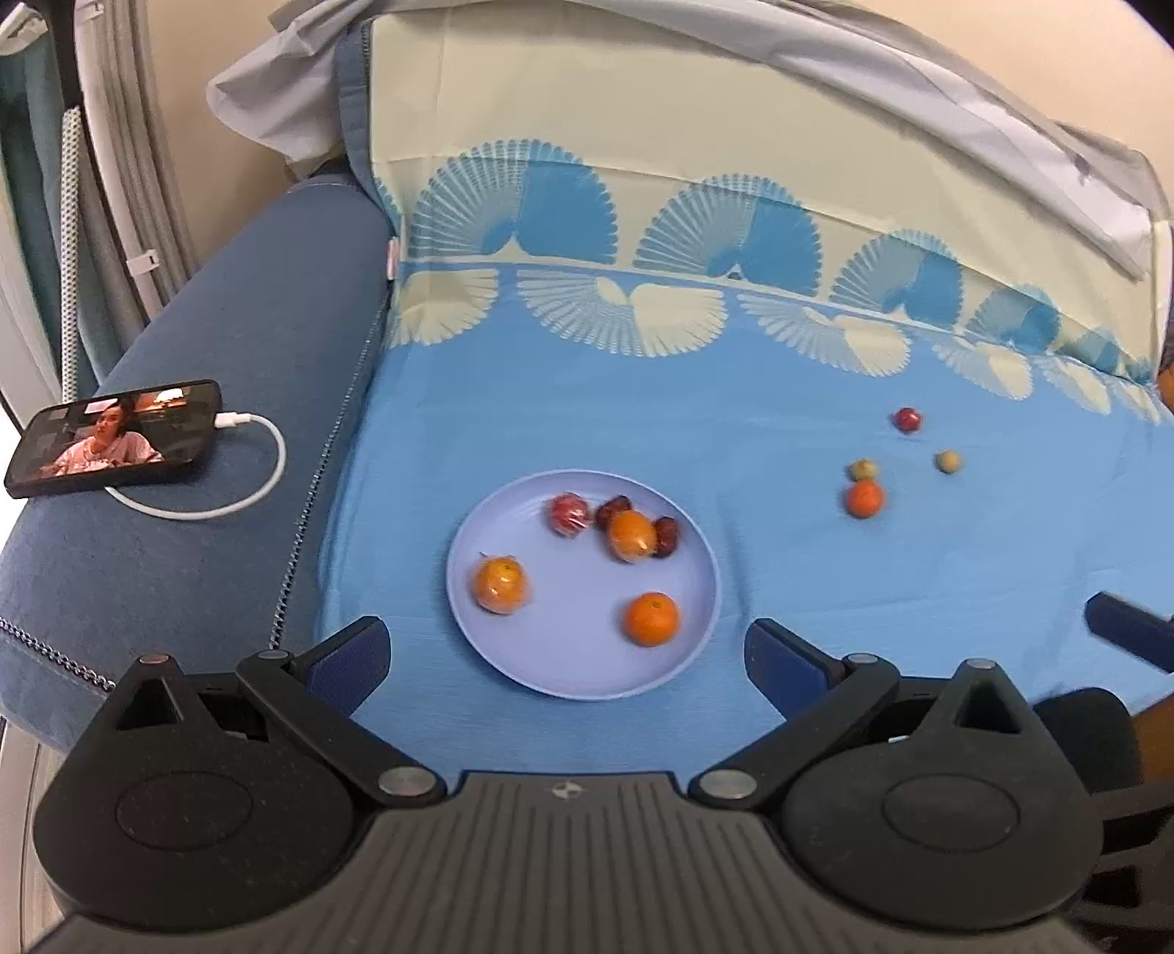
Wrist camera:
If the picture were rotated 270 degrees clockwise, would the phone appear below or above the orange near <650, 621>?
below
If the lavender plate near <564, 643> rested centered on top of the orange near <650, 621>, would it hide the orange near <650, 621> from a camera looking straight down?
yes
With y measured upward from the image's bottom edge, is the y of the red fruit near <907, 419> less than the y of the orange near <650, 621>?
no
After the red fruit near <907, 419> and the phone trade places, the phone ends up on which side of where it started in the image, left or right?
right
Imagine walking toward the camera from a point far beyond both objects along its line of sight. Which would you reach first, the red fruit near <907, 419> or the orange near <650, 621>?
the red fruit
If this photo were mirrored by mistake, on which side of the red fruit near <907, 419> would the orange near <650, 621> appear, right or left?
right
